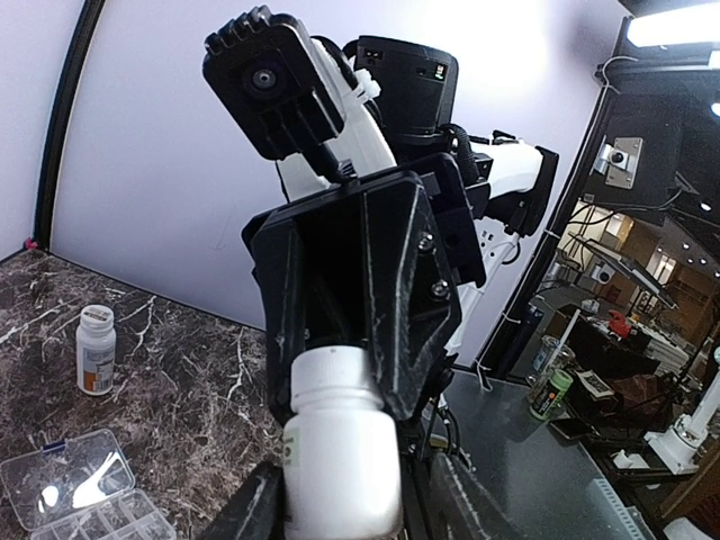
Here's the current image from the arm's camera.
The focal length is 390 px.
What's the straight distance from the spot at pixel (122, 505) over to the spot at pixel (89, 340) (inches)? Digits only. 7.1
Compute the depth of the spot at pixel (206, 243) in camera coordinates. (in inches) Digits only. 27.2
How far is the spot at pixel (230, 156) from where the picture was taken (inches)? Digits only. 25.2
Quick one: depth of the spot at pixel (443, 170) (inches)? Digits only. 5.9
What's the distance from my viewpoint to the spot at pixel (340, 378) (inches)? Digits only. 3.7
